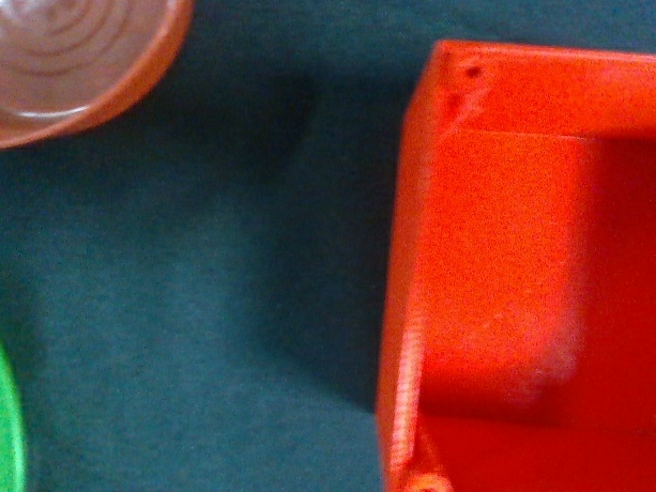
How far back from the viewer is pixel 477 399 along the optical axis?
8.32 inches

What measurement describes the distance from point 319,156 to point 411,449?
0.108 m

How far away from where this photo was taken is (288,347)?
0.710 feet

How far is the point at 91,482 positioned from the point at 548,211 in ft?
0.574

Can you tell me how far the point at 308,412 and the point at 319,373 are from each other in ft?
0.043

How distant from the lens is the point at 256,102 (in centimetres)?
21.6

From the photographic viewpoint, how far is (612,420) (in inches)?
8.27

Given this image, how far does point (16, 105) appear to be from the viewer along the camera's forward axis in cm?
21.7

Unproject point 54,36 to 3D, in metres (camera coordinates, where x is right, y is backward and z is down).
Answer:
(-0.090, -0.217, -0.069)

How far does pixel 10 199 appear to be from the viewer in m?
0.219

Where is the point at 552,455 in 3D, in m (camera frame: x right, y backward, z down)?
(0.063, -0.184, 0.059)

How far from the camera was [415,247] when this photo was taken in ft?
0.453

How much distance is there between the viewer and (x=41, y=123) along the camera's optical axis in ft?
0.705

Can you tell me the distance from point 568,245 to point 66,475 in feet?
0.595

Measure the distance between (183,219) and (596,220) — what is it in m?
0.135

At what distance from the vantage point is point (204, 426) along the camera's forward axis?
217 millimetres

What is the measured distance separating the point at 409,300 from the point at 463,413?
0.090 meters

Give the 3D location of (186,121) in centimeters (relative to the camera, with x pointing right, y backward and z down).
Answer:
(-4.7, -21.7, -4.1)
